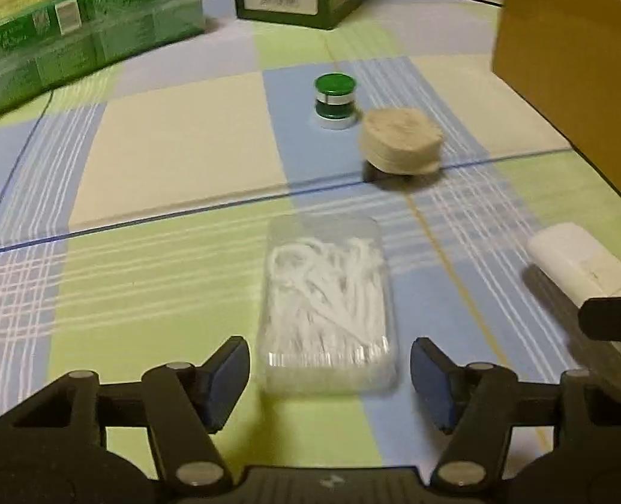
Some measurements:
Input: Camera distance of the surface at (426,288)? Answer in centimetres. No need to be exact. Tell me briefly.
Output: The camera is separated from the surface at (426,288) by 23 cm.
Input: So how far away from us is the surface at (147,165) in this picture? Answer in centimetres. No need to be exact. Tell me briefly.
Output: Seen from the camera, the surface at (147,165) lies at a depth of 30 cm.
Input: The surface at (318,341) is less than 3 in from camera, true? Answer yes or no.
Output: no
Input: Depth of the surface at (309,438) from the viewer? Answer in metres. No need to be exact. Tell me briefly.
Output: The camera is separated from the surface at (309,438) by 0.18 m.
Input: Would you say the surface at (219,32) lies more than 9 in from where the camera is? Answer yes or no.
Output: yes
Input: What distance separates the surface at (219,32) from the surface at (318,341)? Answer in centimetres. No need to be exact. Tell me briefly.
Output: A string stretched from the surface at (219,32) to the surface at (318,341) would measure 42 cm.
